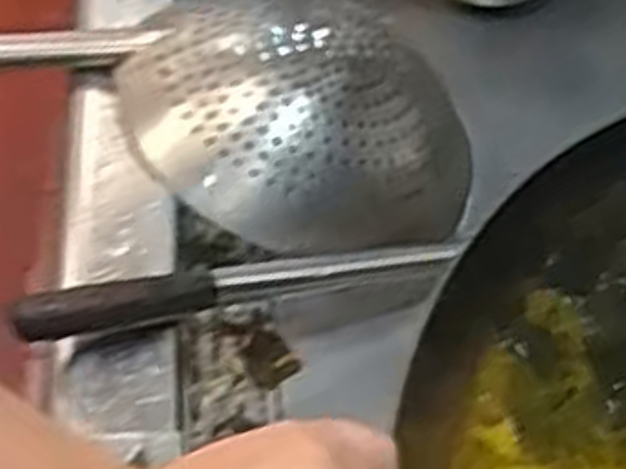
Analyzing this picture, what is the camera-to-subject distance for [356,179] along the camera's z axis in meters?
0.81

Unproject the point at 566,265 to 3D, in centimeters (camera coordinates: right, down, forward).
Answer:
(12.5, 1.5, 59.1)

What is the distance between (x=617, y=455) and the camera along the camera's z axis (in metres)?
0.53

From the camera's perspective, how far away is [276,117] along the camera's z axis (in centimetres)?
80.3

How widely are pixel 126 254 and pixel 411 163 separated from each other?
0.697 feet

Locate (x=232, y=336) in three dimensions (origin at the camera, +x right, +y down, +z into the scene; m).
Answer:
(-0.053, 0.068, 0.807)

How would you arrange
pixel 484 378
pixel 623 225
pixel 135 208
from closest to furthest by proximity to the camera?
pixel 484 378 < pixel 623 225 < pixel 135 208

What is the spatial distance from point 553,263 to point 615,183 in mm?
52

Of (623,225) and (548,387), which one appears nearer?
(548,387)

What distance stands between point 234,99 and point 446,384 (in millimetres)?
352

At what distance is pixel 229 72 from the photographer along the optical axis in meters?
0.86

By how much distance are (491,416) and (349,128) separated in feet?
1.03

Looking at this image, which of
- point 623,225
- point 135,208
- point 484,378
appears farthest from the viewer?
point 135,208

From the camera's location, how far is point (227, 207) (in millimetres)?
855

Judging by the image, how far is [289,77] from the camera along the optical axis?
82.5 cm

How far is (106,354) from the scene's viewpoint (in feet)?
2.38

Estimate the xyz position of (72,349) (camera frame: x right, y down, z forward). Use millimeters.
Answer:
(-141, 67, 711)

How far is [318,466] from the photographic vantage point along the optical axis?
364 millimetres

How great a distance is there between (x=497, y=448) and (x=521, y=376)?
0.126ft

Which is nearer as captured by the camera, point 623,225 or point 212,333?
point 623,225

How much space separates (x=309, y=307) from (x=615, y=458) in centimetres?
33.6

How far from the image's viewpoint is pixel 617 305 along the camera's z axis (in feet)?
1.90
